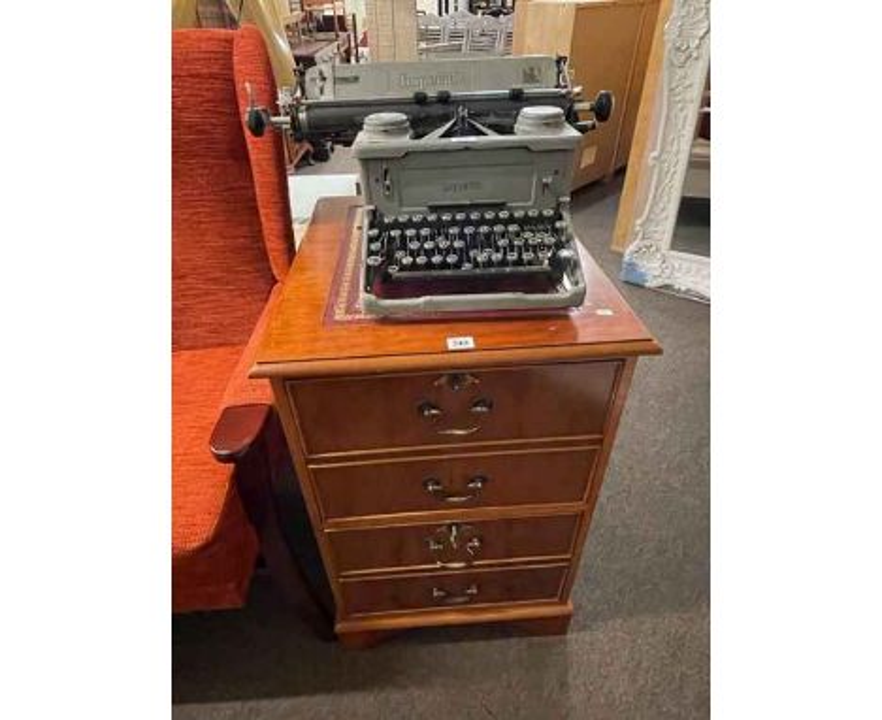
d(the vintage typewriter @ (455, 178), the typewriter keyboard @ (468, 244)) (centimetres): 8.8
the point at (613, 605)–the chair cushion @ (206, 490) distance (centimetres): 82.0
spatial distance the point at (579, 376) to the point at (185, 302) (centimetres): 80.8
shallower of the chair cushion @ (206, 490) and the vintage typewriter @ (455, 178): vintage typewriter
